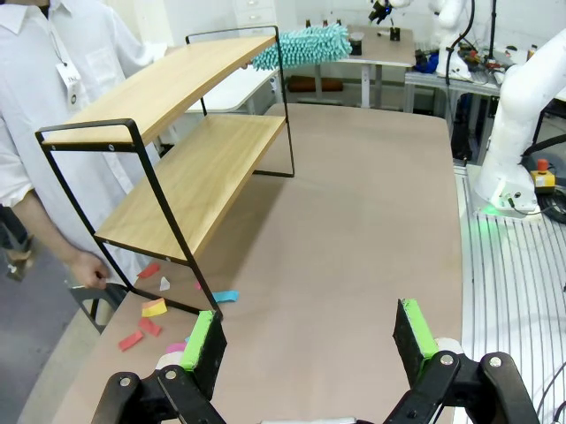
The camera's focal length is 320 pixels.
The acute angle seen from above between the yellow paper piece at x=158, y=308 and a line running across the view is 21 deg.
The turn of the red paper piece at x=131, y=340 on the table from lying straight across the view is 39 deg.
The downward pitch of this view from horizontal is 42 deg.
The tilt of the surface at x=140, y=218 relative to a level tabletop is 1 deg.
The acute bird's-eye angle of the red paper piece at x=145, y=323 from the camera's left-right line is 27 deg.
